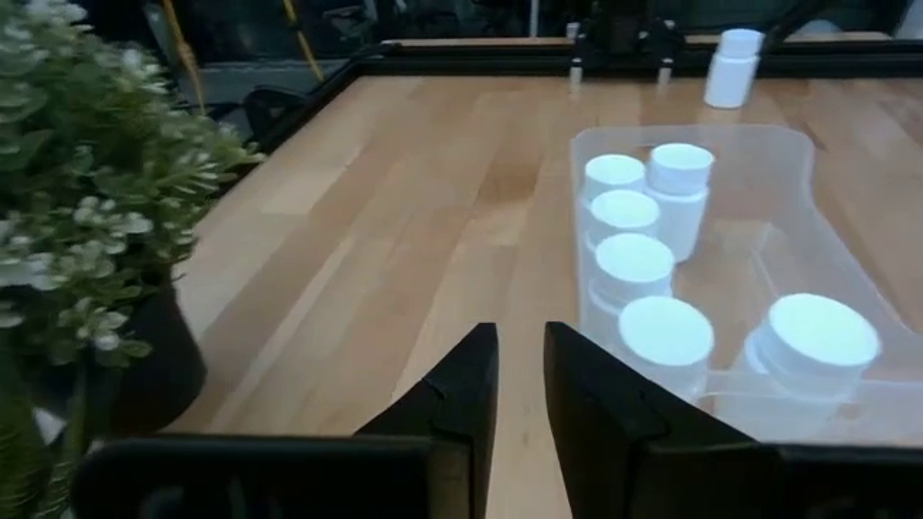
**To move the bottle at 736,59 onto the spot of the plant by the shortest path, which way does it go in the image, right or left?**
Left

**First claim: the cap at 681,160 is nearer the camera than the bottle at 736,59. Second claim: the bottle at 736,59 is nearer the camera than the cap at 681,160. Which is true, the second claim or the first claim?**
The first claim

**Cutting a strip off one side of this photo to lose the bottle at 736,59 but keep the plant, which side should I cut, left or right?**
Right

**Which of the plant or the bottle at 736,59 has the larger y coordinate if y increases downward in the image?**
The plant

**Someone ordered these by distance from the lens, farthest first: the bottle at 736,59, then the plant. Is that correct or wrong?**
Correct

